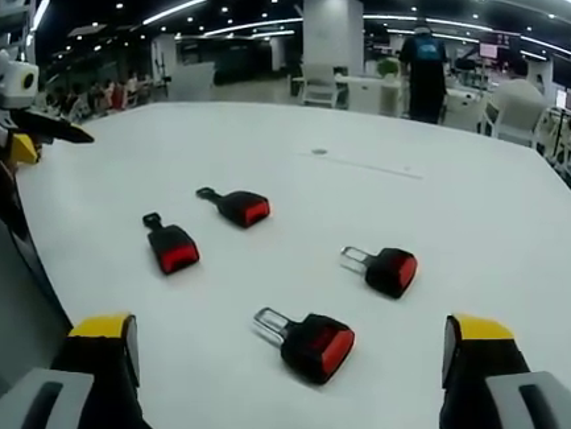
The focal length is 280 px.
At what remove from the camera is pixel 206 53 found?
5.569 meters

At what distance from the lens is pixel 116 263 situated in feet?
1.075

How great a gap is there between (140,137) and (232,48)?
589.9 cm

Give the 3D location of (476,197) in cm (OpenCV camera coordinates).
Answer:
(38.2, -2.9, 46.4)

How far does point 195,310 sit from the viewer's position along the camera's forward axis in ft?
0.876

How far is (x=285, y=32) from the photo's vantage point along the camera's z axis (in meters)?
5.300

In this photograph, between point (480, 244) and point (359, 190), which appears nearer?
point (480, 244)

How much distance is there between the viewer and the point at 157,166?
653 millimetres

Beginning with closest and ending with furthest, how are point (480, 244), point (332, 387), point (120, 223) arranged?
point (332, 387), point (480, 244), point (120, 223)

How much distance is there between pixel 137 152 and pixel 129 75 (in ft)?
20.002

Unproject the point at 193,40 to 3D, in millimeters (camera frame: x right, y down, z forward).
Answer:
(-2154, -4045, 5354)

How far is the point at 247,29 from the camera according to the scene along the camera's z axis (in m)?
5.514

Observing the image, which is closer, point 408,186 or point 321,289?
point 321,289

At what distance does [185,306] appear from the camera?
0.889 feet

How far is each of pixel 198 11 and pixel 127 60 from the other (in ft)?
6.520

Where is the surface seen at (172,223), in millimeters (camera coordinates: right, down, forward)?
(-179, 16, 418)

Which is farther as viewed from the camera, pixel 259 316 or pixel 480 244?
pixel 480 244

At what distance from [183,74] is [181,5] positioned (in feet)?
14.259

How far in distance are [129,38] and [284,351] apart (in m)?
7.124

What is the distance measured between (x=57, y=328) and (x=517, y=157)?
1210 millimetres

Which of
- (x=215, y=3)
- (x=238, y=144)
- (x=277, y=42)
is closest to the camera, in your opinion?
(x=238, y=144)

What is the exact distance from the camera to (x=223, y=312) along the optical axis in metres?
0.266

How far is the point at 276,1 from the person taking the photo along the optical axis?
15.146 ft
